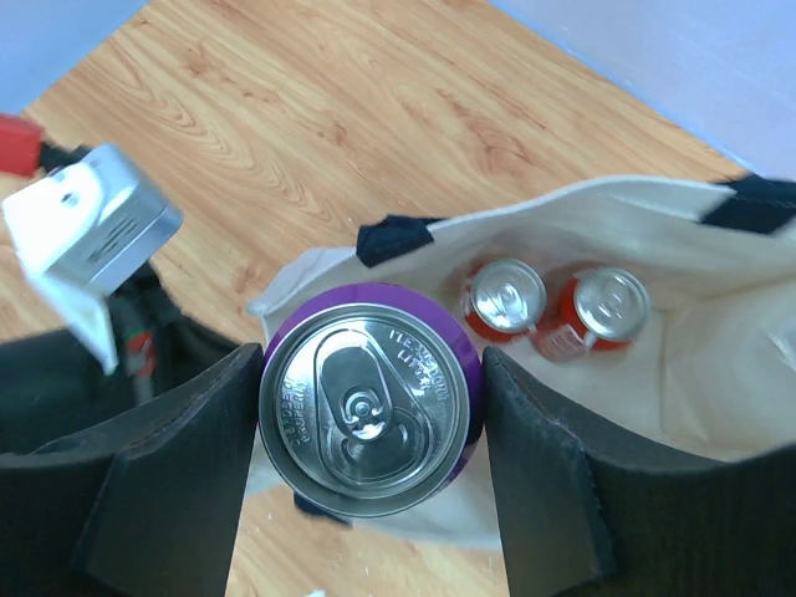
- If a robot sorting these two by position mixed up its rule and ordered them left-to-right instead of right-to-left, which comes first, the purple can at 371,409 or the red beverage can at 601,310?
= the purple can
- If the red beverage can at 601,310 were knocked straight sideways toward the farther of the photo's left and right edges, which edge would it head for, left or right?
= left
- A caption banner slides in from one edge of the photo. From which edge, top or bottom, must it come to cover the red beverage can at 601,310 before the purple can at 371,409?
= top
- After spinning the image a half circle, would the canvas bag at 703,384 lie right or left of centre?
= left
